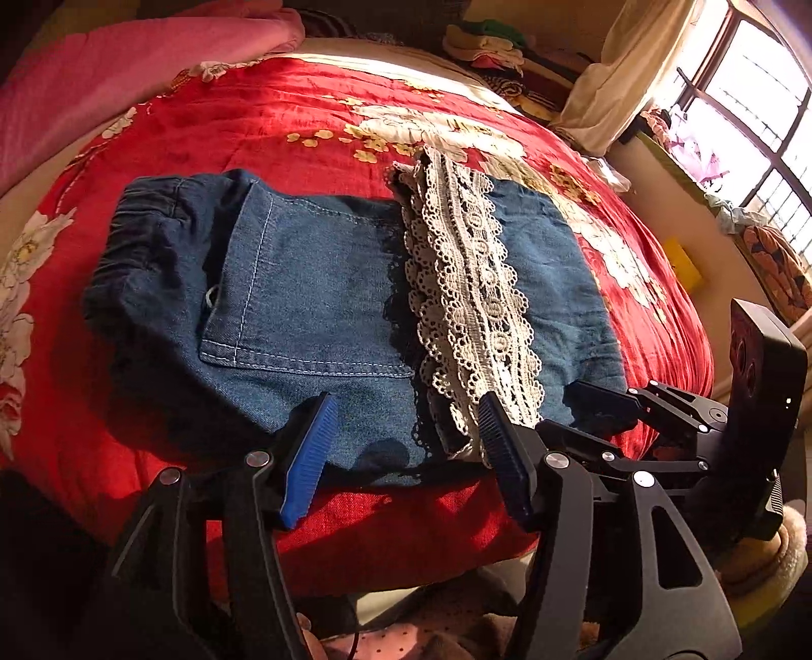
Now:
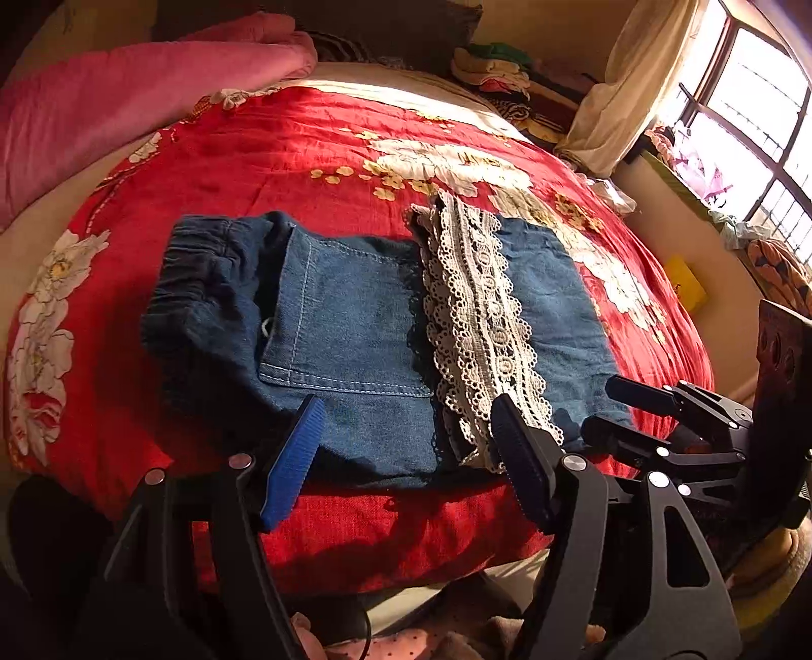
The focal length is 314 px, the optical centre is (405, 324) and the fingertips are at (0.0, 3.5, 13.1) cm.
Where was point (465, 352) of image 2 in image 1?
[456, 326]
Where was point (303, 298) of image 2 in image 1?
[256, 261]
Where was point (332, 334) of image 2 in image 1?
[293, 303]
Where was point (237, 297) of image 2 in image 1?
[179, 261]
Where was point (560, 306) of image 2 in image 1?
[557, 278]
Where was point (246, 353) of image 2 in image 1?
[182, 328]
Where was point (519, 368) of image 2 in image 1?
[516, 346]
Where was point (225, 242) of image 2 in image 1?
[174, 202]
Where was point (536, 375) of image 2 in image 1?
[532, 354]
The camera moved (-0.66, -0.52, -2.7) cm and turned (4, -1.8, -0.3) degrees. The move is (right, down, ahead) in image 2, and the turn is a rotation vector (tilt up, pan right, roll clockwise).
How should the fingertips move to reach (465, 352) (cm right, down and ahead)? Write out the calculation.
Same point in image 1: (456, 326)
Lens distortion: small
With the camera's turn undone = (456, 326) rotated by (-4, 1.8, 0.3) degrees = (466, 348)
Disparity in y = 348 - 352 = -4 px, too small to triangulate
Estimated depth: about 18.1 cm
Right of the camera = (x - centre x) * depth / focal length = (465 - 405) * 18.1 / 314 = 3.5 cm
Down from the camera = (y - centre y) * depth / focal length = (352 - 324) * 18.1 / 314 = 1.6 cm
Offset = (right, down, depth) - fingertips = (3.5, 1.6, 18.1) - (0.0, 3.5, 13.1) = (3.5, -1.9, 5.0) cm
Between the fingers? no
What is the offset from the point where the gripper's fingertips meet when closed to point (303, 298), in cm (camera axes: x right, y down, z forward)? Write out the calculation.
Same point in image 1: (256, 261)
Lens distortion: too large to triangulate
Estimated depth: about 14.6 cm
Right of the camera: about -4.9 cm
Down from the camera: about -1.2 cm
Offset = (right, down, depth) - fingertips = (-4.9, -1.2, 14.6) - (0.0, 3.5, 13.1) = (-4.9, -4.7, 1.5) cm
Between the fingers? no
